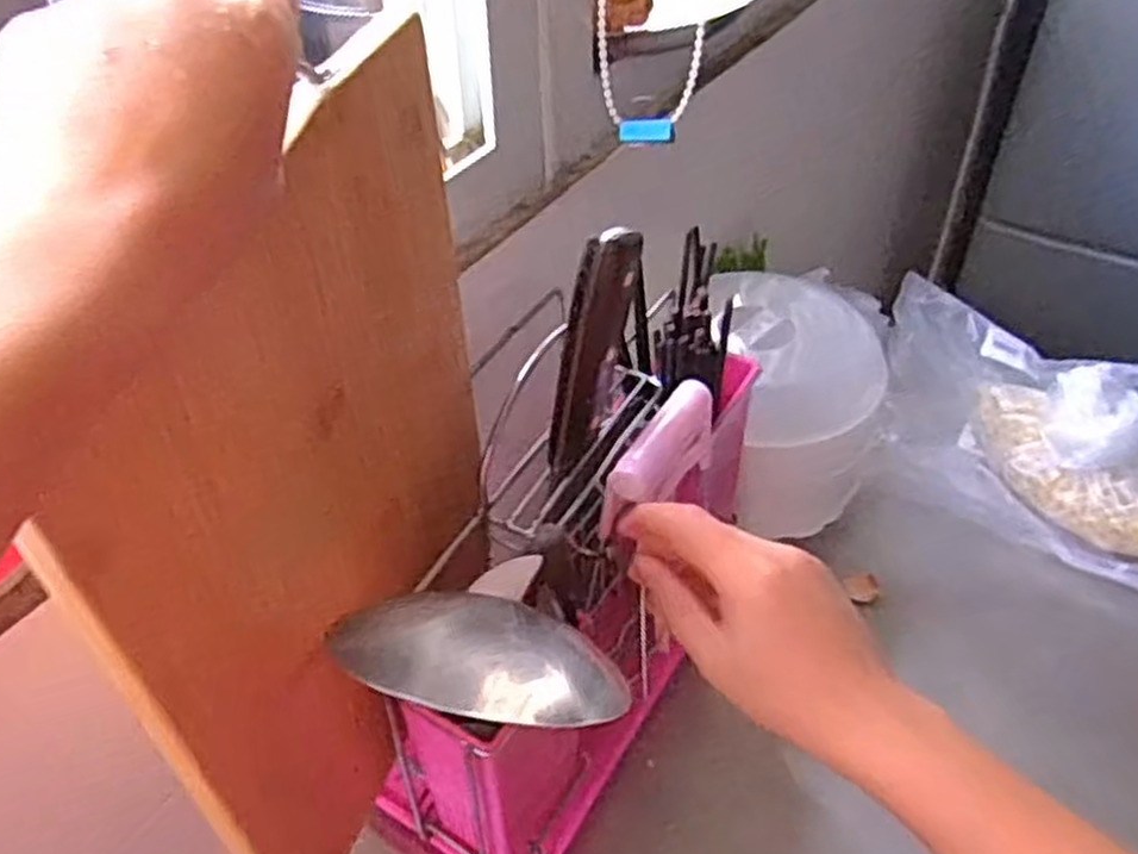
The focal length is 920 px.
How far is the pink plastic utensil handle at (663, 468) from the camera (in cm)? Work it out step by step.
Endpoints: (712, 394), (599, 534)
True size ≈ 9.2 cm
Size in the image = √((712 − 599)² + (534 − 394)²) = 180 px
Distance = focal length × true size / size in the image = 920 × 9.2 / 180 = 47.0 cm
